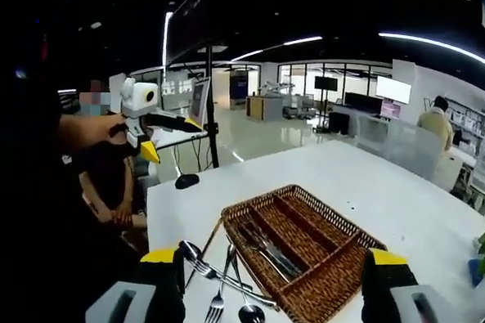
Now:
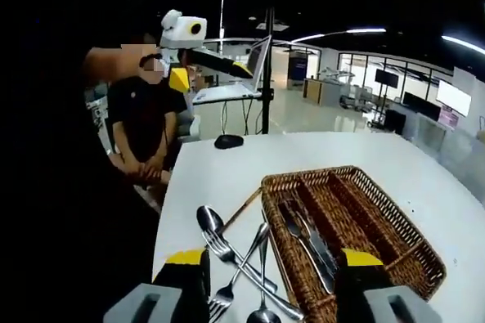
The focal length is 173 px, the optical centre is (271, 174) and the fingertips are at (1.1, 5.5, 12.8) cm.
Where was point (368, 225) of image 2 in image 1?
[310, 229]
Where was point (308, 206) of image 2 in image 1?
[261, 224]
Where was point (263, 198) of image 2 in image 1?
[225, 225]
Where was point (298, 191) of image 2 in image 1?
[251, 214]
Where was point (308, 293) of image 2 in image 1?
[272, 284]
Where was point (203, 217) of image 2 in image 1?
[185, 249]
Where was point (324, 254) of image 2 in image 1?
[280, 258]
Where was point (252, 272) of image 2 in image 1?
[231, 281]
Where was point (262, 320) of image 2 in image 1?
[249, 312]
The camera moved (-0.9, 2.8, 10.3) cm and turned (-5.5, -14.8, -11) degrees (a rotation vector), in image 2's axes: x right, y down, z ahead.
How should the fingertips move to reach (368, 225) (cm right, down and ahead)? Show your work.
Match in image 1: (310, 229)
Lens distortion: too large to triangulate
Depth ≈ 28.0 cm
Right of the camera ≈ 18.2 cm
Down from the camera ≈ 9.6 cm
From the fingertips = (right, down, depth) - fingertips = (18.2, 9.6, 28.0) - (1.1, 5.5, 12.8) = (17.1, 4.1, 15.2) cm
Is that point where the fingertips would close? no
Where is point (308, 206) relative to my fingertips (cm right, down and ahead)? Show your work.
Match in image 1: (261, 224)
Lens distortion: too large to triangulate
Depth ≈ 33.3 cm
Right of the camera ≈ 7.3 cm
Down from the camera ≈ 6.3 cm
From the fingertips = (right, down, depth) - fingertips = (7.3, 6.3, 33.3) - (1.1, 5.5, 12.8) = (6.2, 0.8, 20.5) cm
Is that point where the fingertips would close? no
